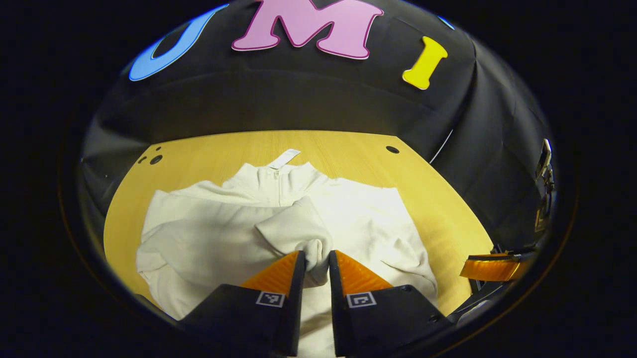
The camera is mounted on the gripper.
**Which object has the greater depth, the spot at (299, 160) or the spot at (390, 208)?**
That's the spot at (299, 160).

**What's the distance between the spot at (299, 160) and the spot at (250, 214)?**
About 0.204 metres.

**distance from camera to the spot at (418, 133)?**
That's 0.576 metres.

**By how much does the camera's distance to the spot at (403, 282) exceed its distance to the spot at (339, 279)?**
By about 0.070 metres.

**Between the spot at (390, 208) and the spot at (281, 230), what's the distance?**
~0.195 metres

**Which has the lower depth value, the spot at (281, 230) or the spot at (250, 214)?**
That's the spot at (281, 230).

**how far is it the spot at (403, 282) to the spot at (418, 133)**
Somewhere around 0.673 metres.

